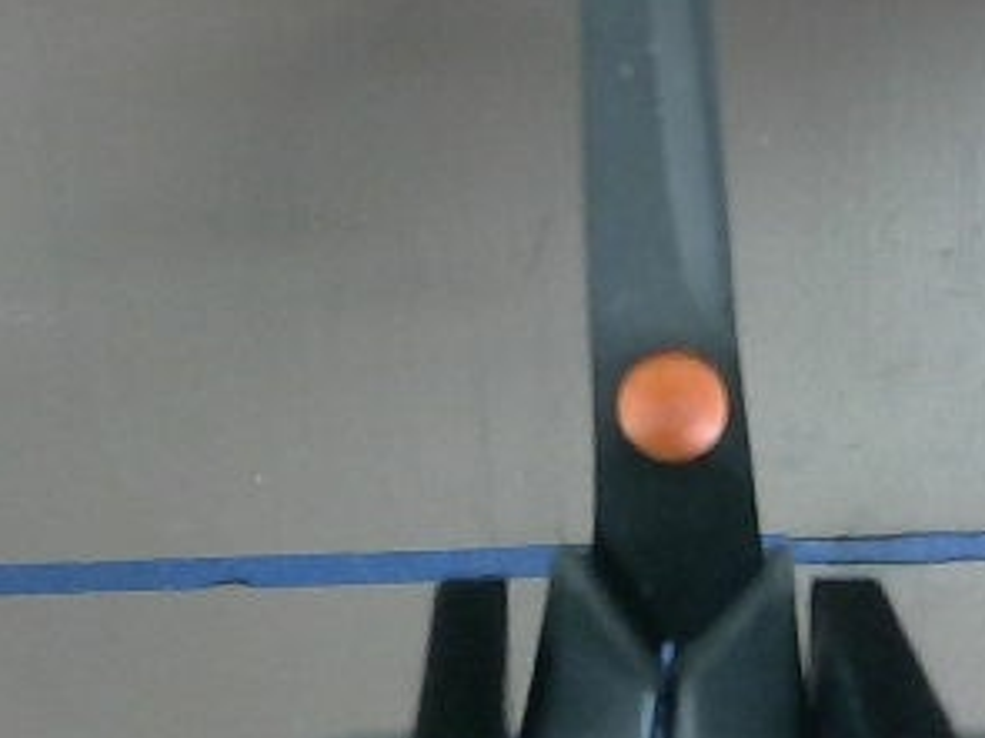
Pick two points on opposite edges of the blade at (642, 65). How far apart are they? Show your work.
Real size: about 1.2 cm
Endpoints: (586, 71), (712, 59)
Apparent size = sqrt((712 - 586)^2 + (71 - 59)^2) = 127 px
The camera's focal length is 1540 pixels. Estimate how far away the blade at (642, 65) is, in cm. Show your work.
Distance = focal length * real size / apparent size = 1540 * 1.2 / 127 = 14.6 cm
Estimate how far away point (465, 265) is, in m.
0.448
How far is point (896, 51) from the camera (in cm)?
43.9
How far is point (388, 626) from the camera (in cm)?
46.3
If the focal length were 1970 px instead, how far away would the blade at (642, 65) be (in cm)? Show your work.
Distance = focal length * real size / apparent size = 1970 * 1.2 / 127 = 18.6 cm
